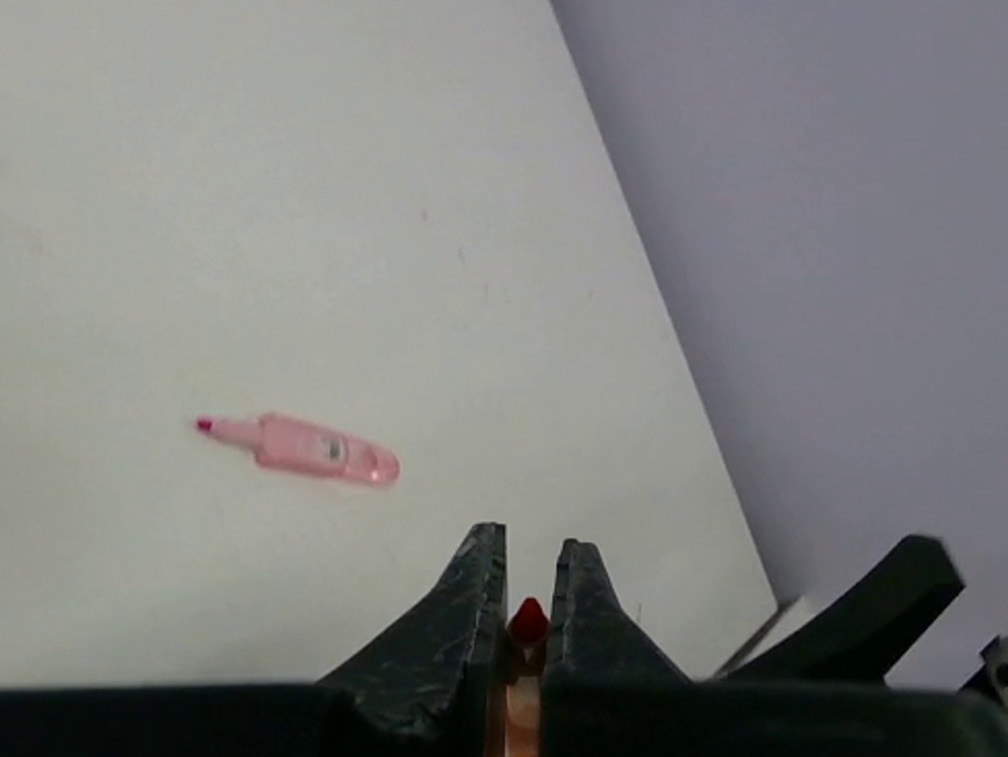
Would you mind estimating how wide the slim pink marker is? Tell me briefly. Something like 2.9 centimetres.
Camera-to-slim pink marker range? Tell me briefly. Approximately 41.4 centimetres.
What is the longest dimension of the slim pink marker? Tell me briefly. Roughly 11.2 centimetres at its longest.
